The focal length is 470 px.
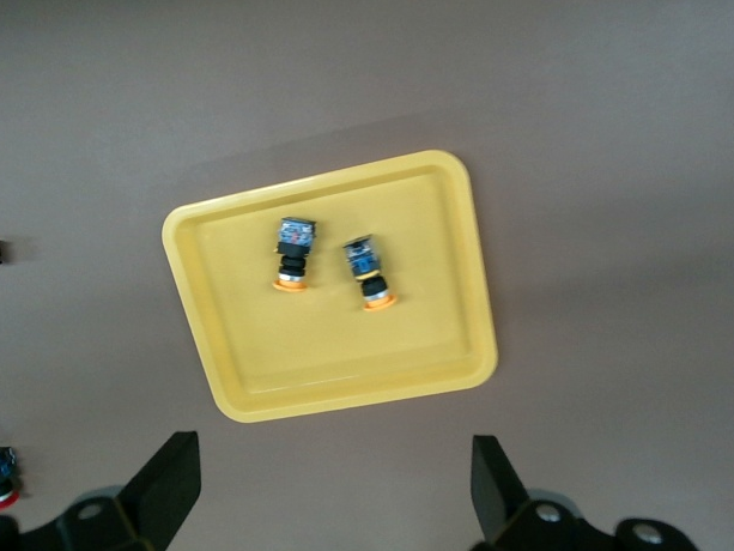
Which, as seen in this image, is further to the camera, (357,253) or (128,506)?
(357,253)

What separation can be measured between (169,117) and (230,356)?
0.281m

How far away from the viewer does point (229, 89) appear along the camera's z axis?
0.491 meters

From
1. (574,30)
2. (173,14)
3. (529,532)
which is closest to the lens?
(529,532)

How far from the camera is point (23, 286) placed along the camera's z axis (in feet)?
1.866

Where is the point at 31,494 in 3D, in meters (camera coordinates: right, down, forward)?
(-0.469, 0.306, 0.646)

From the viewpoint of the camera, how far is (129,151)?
51.7 cm

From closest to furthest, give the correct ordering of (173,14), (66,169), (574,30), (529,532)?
(529,532) < (574,30) < (173,14) < (66,169)

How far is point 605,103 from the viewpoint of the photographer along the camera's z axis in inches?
18.19

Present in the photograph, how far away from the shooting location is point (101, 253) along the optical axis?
1.804ft

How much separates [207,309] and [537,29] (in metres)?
0.461

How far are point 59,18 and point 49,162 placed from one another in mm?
152

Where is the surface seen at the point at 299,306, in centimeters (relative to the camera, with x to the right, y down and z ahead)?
(-7.8, 3.6, 54.4)

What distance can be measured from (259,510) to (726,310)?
0.621 metres

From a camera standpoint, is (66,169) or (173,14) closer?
(173,14)

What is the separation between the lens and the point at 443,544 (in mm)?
608

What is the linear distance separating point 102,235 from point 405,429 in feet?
1.414

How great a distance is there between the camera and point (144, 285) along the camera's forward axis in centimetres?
55.6

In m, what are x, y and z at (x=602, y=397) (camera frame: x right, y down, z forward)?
(0.278, 0.143, 0.538)

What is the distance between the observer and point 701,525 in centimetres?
56.7

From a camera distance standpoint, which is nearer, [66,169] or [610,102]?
[610,102]

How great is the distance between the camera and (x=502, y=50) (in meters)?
0.459

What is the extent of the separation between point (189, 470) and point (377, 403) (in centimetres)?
44.0
